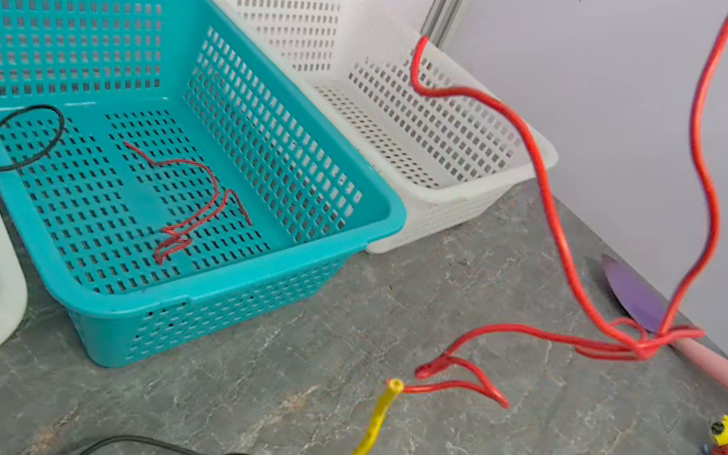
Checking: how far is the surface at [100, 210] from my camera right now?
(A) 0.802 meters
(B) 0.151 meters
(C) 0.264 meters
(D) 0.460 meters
D

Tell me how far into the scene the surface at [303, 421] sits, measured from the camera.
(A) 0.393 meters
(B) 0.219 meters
A

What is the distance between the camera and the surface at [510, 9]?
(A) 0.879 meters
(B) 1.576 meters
A

